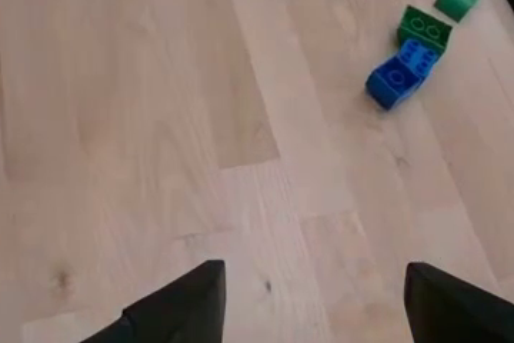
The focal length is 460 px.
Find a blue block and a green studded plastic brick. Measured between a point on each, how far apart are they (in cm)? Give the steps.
Blue block: pixel (394, 82), depth ≈ 38.2 cm
Green studded plastic brick: pixel (423, 29), depth ≈ 41.8 cm
Offset in the image plane ≈ 6.7 cm
Depth offset = 41.8 − 38.2 = 3.6 cm
Straight-line distance = √(offset in the image plane² + depth offset²) = √(6.7² + 3.6²) = 7.6 cm
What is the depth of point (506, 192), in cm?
39.0
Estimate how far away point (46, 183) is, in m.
0.309
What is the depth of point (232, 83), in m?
0.372
